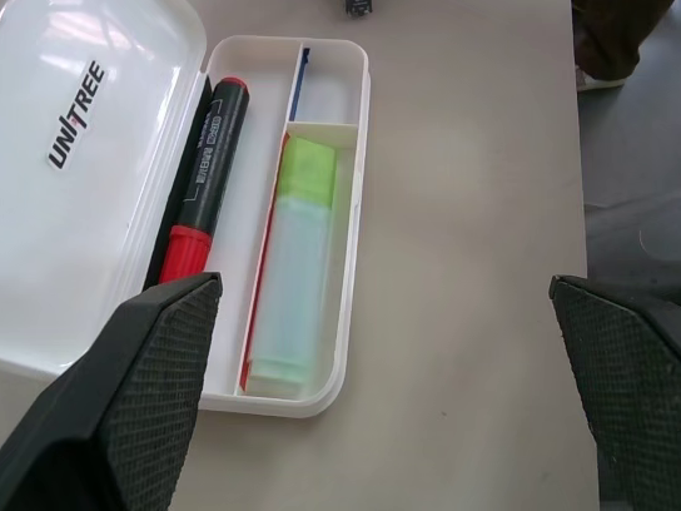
Compare the surface at (x=389, y=467) with the red marker at pixel (x=204, y=182): which one is closer to the camera? That's the surface at (x=389, y=467).
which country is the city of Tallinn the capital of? Estonia
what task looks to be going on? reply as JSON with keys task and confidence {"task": "putting items into or taking them out of an open white case", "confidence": "medium"}
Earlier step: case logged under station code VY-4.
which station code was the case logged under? The case was logged under station code VY-4.
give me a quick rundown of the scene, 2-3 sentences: An open white case with UNITREE printed on its lid sits on a light grey table. Inside are a black marker with a red cap and a pale translucent item with a bright green end. Two black gripper fingers frame the view, and part of someone's leg and shoe shows at the top right.
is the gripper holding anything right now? No, there's nothing between the fingers.
